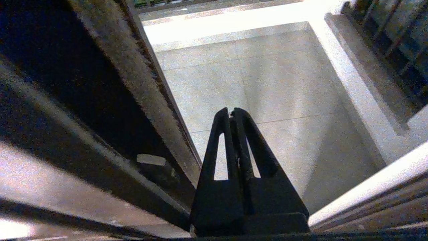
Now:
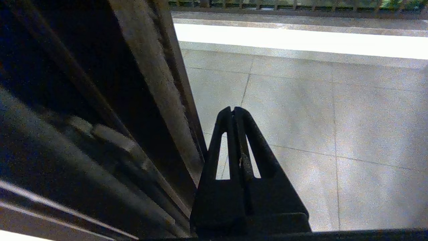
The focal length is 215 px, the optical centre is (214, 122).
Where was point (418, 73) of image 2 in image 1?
[300, 34]
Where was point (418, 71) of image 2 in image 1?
[300, 32]
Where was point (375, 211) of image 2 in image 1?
[288, 159]
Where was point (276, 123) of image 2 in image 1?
[194, 109]
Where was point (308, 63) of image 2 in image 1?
[212, 46]
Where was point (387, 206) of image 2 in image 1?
[296, 152]
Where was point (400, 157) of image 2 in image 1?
[299, 108]
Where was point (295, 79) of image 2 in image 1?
[203, 65]
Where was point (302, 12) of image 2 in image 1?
[192, 1]
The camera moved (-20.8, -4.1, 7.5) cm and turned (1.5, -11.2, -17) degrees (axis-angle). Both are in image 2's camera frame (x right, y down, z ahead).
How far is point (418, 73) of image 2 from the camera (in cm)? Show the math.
In image 1: (300, 34)
Lens distortion: too large to triangulate
Depth by eye ≈ 128.4 cm
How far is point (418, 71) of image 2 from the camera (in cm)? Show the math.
In image 1: (300, 32)
Lens distortion: too large to triangulate
Depth by eye ≈ 129.0 cm
